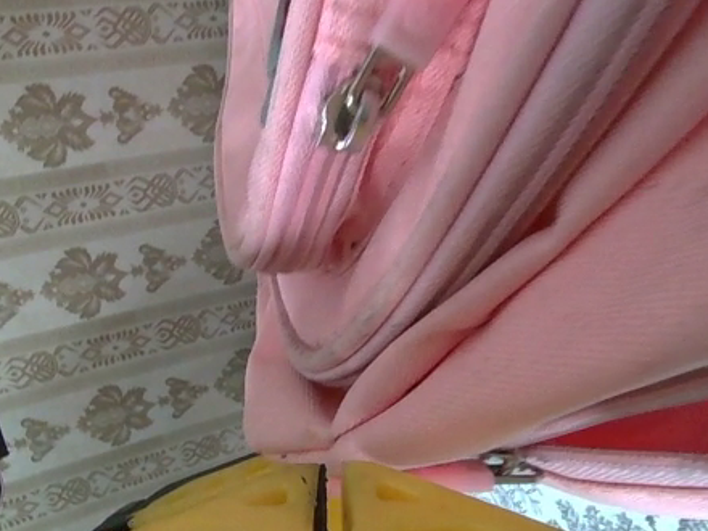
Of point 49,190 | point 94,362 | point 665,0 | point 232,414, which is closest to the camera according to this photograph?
point 665,0

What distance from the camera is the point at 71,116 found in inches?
19.81

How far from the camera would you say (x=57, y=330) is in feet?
1.81

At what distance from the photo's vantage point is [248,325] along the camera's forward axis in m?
0.64

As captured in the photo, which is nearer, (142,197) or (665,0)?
(665,0)

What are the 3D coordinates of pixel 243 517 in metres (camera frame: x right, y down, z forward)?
(-0.013, 0.029, 0.073)

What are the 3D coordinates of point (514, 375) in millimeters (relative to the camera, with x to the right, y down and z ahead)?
(29, 20, 115)

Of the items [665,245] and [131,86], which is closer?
[665,245]

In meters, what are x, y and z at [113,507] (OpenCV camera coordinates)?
(-0.245, 0.246, 0.630)

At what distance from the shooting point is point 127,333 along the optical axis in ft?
1.91

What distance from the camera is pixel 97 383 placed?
0.58 m

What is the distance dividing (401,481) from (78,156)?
0.51 metres

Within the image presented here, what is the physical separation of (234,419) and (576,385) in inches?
23.47

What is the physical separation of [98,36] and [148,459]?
407mm

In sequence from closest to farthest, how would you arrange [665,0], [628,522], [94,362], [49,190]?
[665,0], [628,522], [49,190], [94,362]

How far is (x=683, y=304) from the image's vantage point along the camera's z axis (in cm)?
10.0

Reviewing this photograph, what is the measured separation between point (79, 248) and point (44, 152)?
0.288ft

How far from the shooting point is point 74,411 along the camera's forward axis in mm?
581

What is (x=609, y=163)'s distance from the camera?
0.11 m

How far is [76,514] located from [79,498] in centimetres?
1.8

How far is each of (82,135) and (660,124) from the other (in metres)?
0.50

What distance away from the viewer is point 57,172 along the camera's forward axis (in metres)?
0.51

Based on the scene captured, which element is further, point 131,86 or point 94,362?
point 94,362
